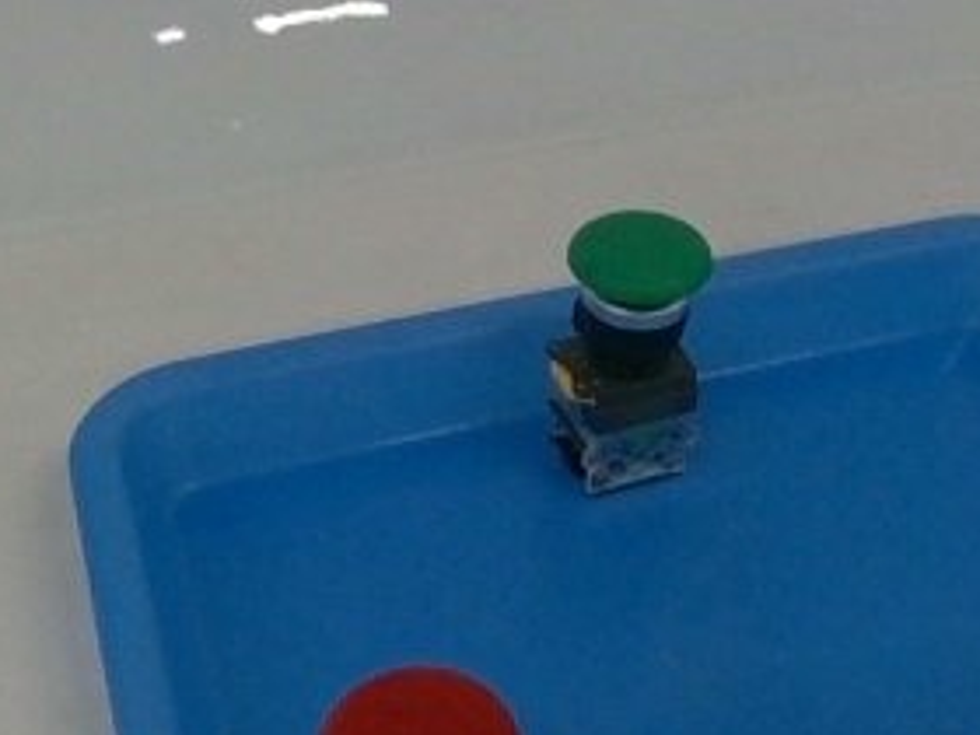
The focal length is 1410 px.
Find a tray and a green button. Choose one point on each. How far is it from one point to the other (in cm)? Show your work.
Tray: pixel (834, 680), depth ≈ 36.7 cm
Green button: pixel (638, 260), depth ≈ 37.2 cm
Difference in the image plane ≈ 12.1 cm
Depth difference = 37.2 - 36.7 = 0.5 cm
Straight-line distance = √(difference in the image plane² + depth difference²) = √(12.1² + 0.5²) = 12.1 cm
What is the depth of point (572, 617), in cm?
38.1
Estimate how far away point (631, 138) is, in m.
0.57
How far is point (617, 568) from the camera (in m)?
0.39
